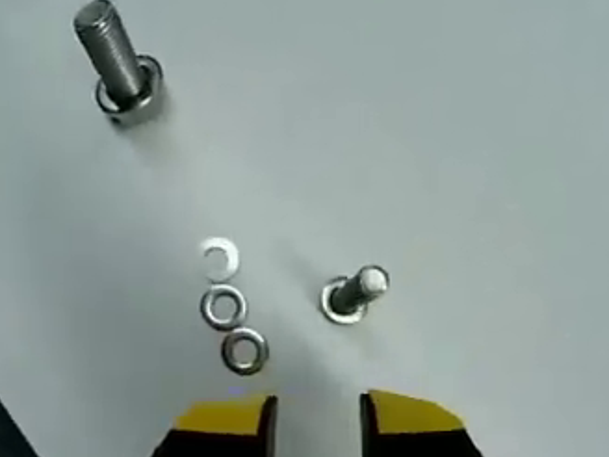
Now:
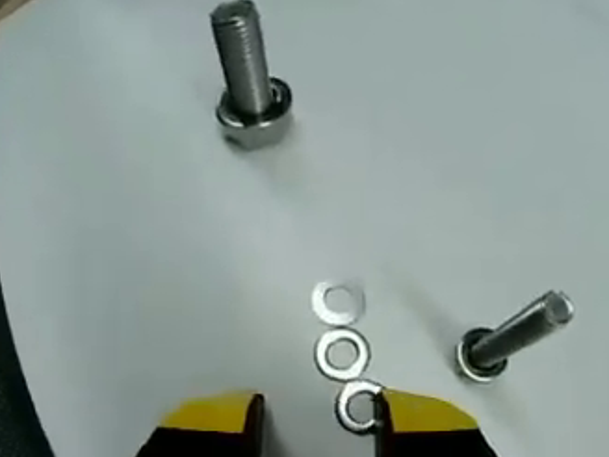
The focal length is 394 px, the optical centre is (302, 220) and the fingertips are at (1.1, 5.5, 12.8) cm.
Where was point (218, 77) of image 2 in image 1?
[92, 69]
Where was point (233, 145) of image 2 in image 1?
[115, 125]
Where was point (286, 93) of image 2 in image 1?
[157, 70]
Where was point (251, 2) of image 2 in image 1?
[112, 5]
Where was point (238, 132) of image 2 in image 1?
[118, 114]
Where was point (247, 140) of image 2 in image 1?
[127, 118]
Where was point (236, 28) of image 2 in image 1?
[99, 31]
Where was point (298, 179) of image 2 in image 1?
[174, 151]
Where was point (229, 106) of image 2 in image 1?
[106, 93]
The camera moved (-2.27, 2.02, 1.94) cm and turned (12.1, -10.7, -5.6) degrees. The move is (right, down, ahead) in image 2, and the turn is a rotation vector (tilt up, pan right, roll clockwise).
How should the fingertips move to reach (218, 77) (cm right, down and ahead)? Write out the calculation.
Same point in image 1: (92, 69)
Lens distortion: too large to triangulate
Depth by eye ≈ 21.4 cm
Right of the camera ≈ -4.9 cm
Down from the camera ≈ -8.3 cm
From the fingertips = (right, down, depth) − fingertips = (-4.9, -8.3, 21.4) − (1.1, 5.5, 12.8) = (-6.0, -13.8, 8.6) cm
Between the fingers? no
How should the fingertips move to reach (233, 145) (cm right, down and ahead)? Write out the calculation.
Same point in image 1: (115, 125)
Lens distortion: too large to triangulate
Depth by eye ≈ 18.5 cm
Right of the camera = (x − centre x) × depth ÷ focal length = (233 − 302) × 18.5 ÷ 394 = -3.2 cm
Down from the camera = (y − centre y) × depth ÷ focal length = (145 − 220) × 18.5 ÷ 394 = -3.5 cm
From the fingertips = (right, down, depth) − fingertips = (-3.2, -3.5, 18.5) − (1.1, 5.5, 12.8) = (-4.3, -9.0, 5.7) cm
Between the fingers? no
